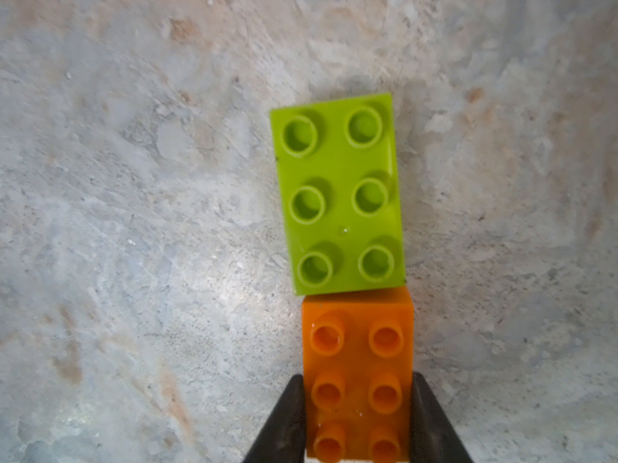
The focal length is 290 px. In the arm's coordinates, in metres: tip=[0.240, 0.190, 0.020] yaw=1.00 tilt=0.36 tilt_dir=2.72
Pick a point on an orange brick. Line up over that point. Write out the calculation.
Orange brick: pixel (356, 350)
Where the gripper would land: (353, 387)
Offset right in the picture ≈ 0.001 m
Offset up in the picture ≈ 0.019 m
Picture right, in the arm's axes = (cos(yaw), sin(yaw)) = (cos(1.00), sin(1.00)) = (0.540, 0.841)
Picture up, in the arm's axes = (-sin(yaw), cos(yaw)) = (-0.841, 0.540)
Move = offset right × picture right + offset up × picture up = 0.001 × (0.540, 0.841) + 0.019 × (-0.841, 0.540) = (-0.015, 0.011) m
Target = tip + move = (0.240, 0.190) + (-0.015, 0.011) = (0.225, 0.201) m
Length of the move = √((-0.015)² + 0.011²) = 0.019 m
Lined up already (within 0.02 m)? 0.019 < 0.02, so yes
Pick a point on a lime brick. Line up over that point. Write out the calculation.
Lime brick: pixel (338, 192)
Where the gripper would land: (353, 387)
Offset right in the picture ≈ -0.004 m
Offset up in the picture ≈ 0.059 m
Picture right, in the arm's axes = (cos(yaw), sin(yaw)) = (cos(1.00), sin(1.00)) = (0.540, 0.841)
Picture up, in the arm's axes = (-sin(yaw), cos(yaw)) = (-0.841, 0.540)
Move = offset right × picture right + offset up × picture up = -0.004 × (0.540, 0.841) + 0.059 × (-0.841, 0.540) = (-0.052, 0.028) m
Target = tip + move = (0.240, 0.190) + (-0.052, 0.028) = (0.188, 0.218) m
Length of the move = √((-0.052)² + 0.028²) = 0.059 m
Lined up already (within 0.02 m)? 0.059 ≥ 0.02, so no
